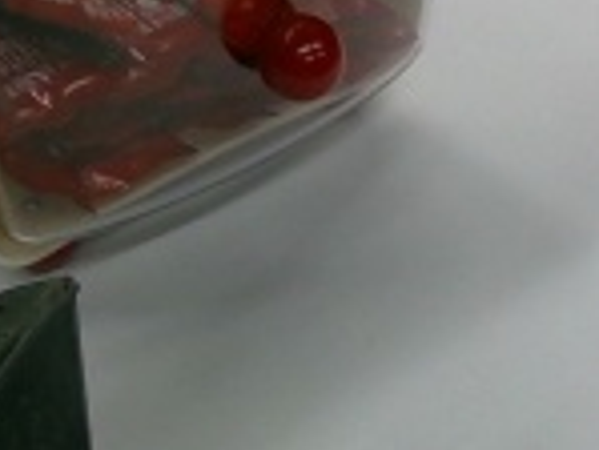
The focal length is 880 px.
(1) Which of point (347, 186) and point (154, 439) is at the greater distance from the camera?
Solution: point (347, 186)
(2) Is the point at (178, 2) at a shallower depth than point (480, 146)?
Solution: Yes
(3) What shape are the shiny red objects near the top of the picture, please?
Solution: Round, like balls.
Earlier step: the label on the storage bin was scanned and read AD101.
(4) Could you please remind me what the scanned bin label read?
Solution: The bin label read AD101.
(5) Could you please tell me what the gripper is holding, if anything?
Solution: Nothing that can be seen.
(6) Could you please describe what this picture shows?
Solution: A clear plastic container with red wrapped items inside and shiny red balls near its edge sits on a pale surface, with a dark green object at the lower left.
